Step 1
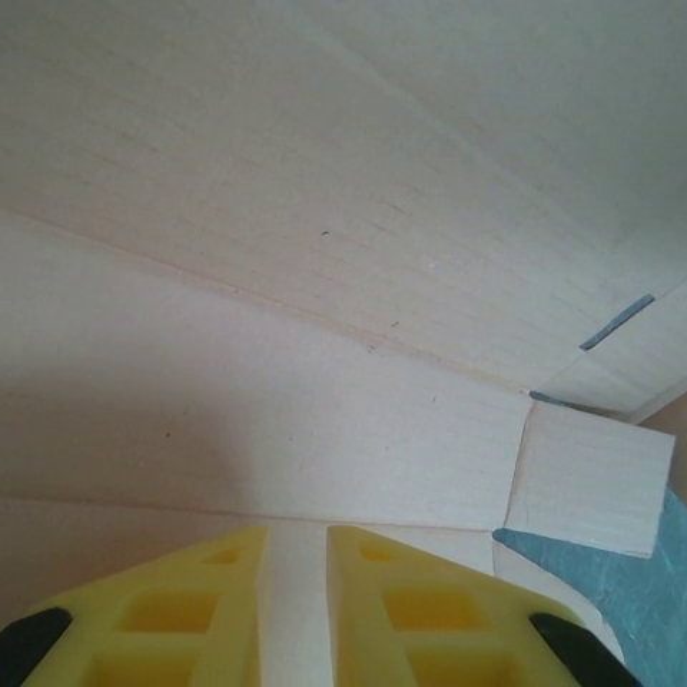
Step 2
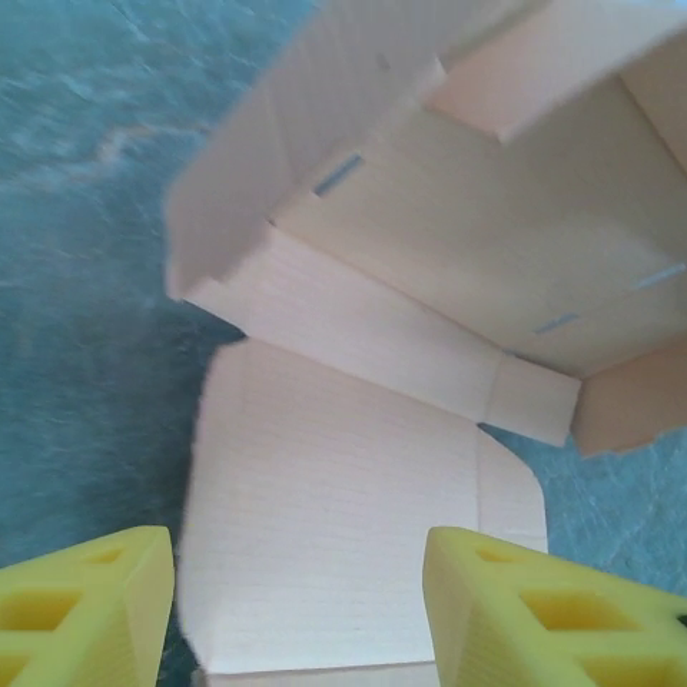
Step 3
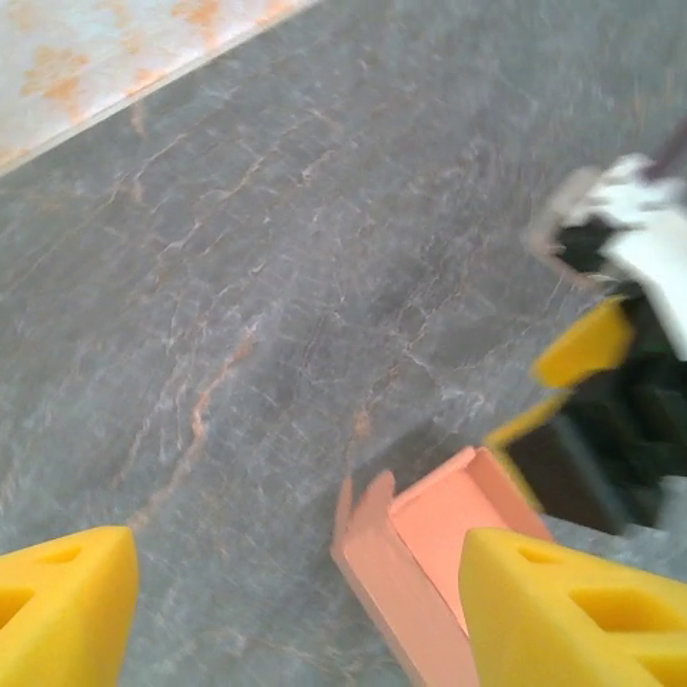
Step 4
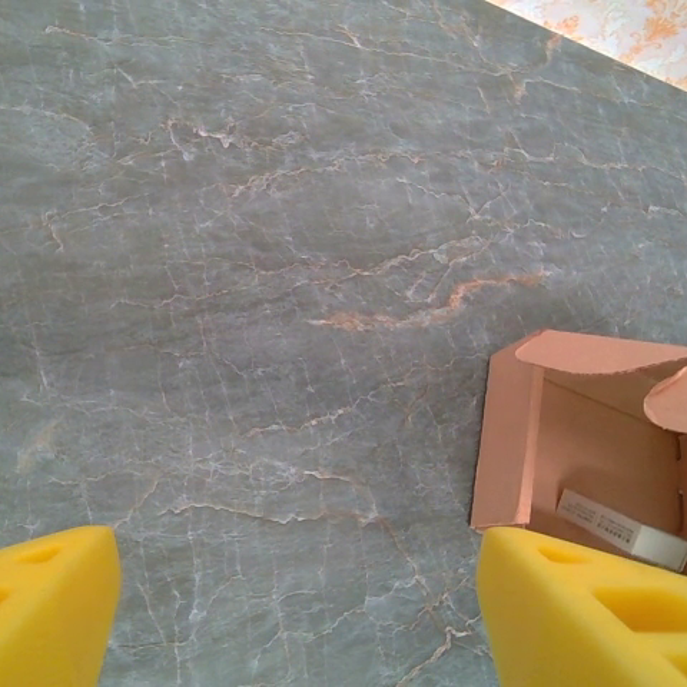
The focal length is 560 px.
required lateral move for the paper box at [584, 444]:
right
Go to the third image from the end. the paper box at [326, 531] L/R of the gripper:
right
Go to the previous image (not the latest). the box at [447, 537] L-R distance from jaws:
right 9.4 cm
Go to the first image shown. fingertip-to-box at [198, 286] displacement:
left 1.7 cm, then up 3.9 cm, then forward 2.1 cm
